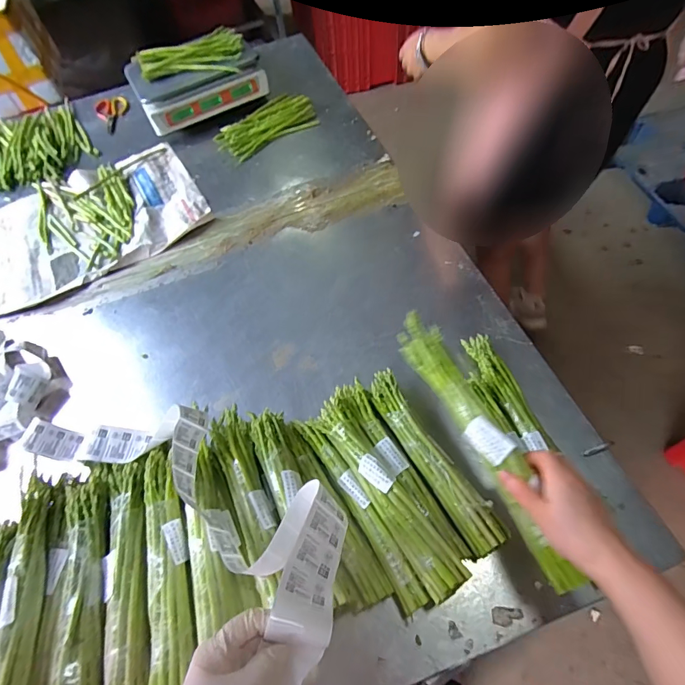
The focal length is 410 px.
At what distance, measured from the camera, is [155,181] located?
0.95m

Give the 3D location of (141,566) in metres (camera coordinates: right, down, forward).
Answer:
(-0.234, 0.260, 0.477)

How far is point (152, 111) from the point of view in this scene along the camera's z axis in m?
0.99

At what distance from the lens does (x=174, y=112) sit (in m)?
1.00

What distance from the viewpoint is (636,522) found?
1.657 ft

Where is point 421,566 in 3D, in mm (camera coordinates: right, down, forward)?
(87, 247, 452)

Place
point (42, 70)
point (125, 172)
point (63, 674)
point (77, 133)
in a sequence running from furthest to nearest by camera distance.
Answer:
point (42, 70) > point (77, 133) > point (125, 172) > point (63, 674)

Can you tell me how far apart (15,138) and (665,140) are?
7.230 ft

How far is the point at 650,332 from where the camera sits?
142.0 cm

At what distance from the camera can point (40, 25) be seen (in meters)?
1.55

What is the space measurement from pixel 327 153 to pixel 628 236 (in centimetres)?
127.5

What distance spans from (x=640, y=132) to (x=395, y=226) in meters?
1.58

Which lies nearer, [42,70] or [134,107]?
[134,107]

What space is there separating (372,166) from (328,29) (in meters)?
1.71

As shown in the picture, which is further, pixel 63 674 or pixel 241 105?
pixel 241 105

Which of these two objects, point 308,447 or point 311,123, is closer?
point 308,447

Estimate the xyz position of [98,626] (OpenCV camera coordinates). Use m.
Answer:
(-0.272, 0.316, 0.458)

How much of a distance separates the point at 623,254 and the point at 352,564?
1.61m

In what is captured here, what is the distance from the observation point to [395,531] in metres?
0.48

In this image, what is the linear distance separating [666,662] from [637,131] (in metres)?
2.08

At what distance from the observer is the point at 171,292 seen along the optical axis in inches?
30.83

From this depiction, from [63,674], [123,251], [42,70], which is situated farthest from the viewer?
[42,70]

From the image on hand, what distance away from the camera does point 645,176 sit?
1.62m
